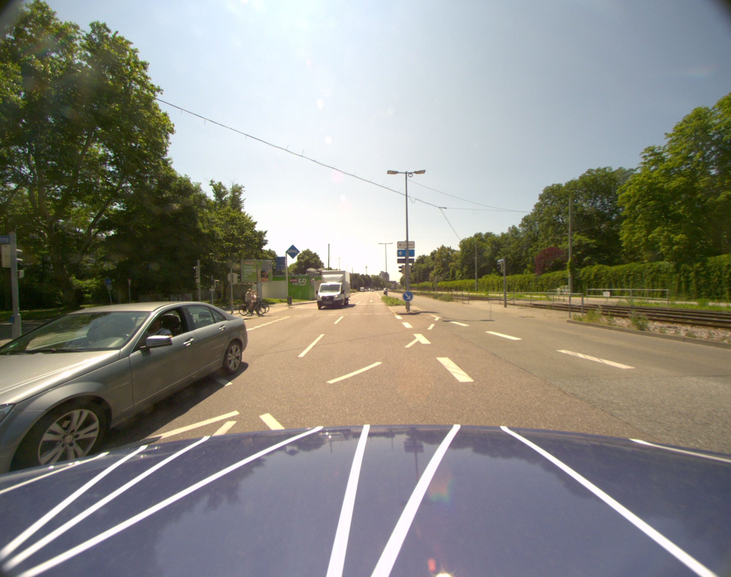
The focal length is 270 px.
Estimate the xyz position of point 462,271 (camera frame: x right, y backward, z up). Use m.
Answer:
(24.75, -68.01, 4.43)

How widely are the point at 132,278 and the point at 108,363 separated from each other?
27.4 metres

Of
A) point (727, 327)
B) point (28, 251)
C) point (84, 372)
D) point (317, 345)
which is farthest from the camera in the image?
point (28, 251)

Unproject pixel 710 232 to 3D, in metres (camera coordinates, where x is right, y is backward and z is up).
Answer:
(26.66, -20.50, 4.34)

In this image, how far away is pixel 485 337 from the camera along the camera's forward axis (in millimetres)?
8472

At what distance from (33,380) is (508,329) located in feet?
37.4

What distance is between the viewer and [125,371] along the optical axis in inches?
116

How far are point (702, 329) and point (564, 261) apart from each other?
2850cm

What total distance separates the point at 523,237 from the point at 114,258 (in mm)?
56851

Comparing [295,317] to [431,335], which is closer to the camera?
[431,335]

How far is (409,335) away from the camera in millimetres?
9042

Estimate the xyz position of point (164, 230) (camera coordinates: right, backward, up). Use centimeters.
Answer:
(-1931, -2584, 556)

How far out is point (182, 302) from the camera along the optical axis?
27877 millimetres

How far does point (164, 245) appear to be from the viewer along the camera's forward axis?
83.1ft

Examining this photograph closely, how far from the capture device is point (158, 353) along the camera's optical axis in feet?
10.5

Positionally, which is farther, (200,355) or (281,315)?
(281,315)

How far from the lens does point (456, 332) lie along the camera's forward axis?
945 cm

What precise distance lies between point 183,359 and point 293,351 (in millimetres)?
3789

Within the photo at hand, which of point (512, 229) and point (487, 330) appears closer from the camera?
point (487, 330)

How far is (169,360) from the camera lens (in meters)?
3.49

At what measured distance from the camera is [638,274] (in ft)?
71.0

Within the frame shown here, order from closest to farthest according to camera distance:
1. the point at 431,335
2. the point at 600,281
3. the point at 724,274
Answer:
the point at 431,335
the point at 724,274
the point at 600,281

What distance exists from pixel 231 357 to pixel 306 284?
3734 centimetres
